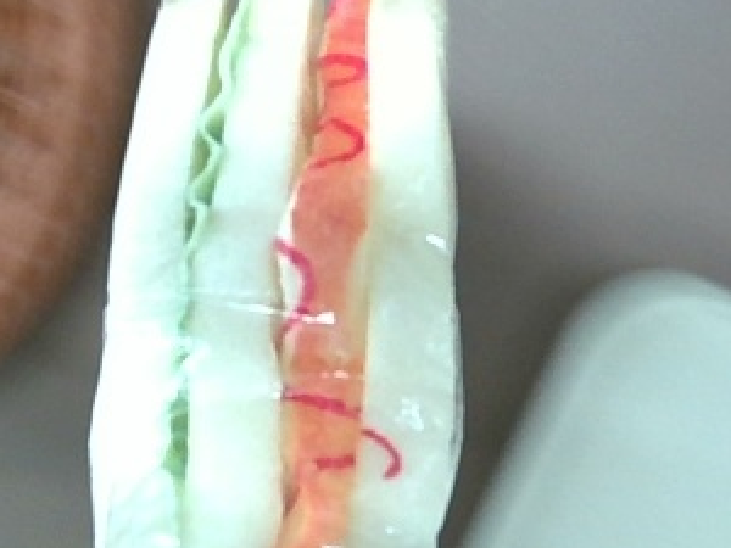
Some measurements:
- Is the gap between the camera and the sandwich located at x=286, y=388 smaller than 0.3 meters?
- yes
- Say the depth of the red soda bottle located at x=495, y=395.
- not found
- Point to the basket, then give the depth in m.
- no basket in this image
